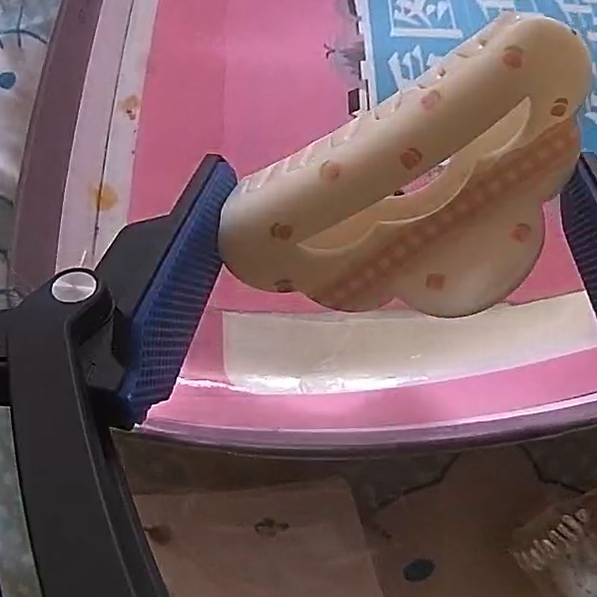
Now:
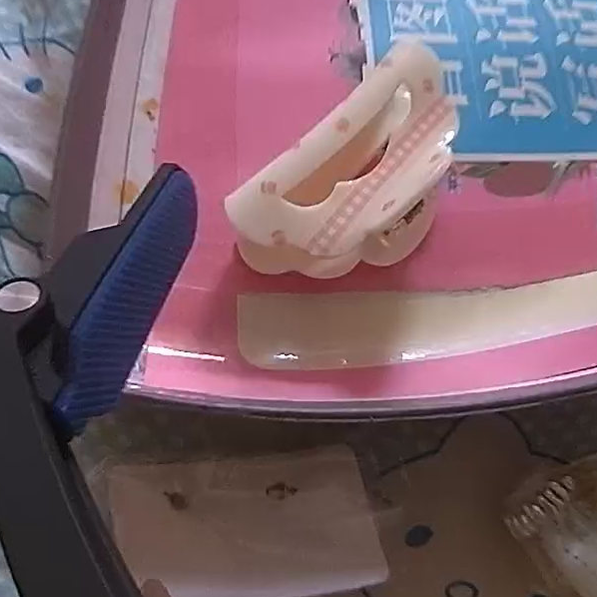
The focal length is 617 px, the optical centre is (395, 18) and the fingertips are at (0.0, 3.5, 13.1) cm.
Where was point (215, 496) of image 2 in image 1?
[199, 530]
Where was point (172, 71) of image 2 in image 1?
[155, 66]
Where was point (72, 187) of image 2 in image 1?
[40, 190]
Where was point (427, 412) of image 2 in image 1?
[431, 443]
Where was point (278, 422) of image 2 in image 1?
[265, 455]
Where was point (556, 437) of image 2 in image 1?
[569, 462]
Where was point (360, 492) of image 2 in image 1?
[356, 527]
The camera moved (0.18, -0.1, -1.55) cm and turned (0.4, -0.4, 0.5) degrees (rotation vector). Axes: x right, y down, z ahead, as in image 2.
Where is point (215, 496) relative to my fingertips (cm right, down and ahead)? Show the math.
Match in image 1: (199, 530)
Lens distortion: too large to triangulate
Depth ≈ 11.4 cm
Right of the camera ≈ -4.4 cm
Down from the camera ≈ 11.9 cm
From the fingertips = (right, down, depth) - fingertips = (-4.4, 11.9, 11.4) - (0.0, 3.5, 13.1) = (-4.4, 8.4, -1.7) cm
Between the fingers? no
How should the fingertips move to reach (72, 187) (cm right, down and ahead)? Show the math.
Match in image 1: (40, 190)
Lens distortion: too large to triangulate
Depth ≈ 13.0 cm
Right of the camera ≈ -7.8 cm
Down from the camera ≈ 4.1 cm
From the fingertips = (right, down, depth) - fingertips = (-7.8, 4.1, 13.0) - (0.0, 3.5, 13.1) = (-7.8, 0.6, -0.1) cm
Between the fingers? no
